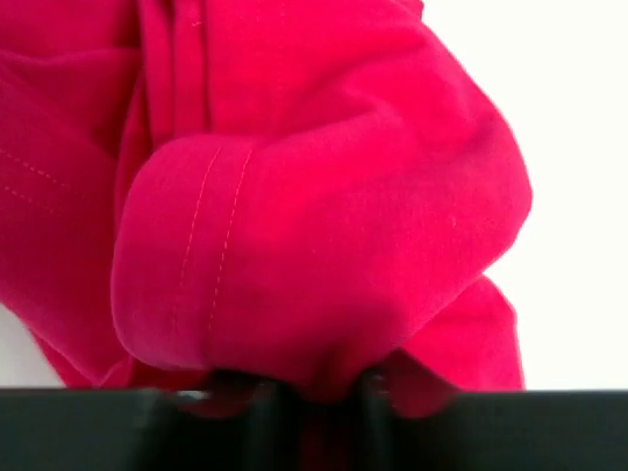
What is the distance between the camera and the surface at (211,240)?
92 mm
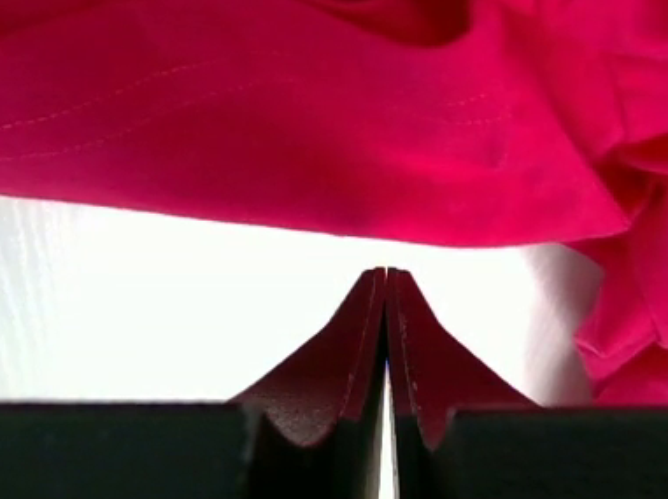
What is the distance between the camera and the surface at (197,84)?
134 mm
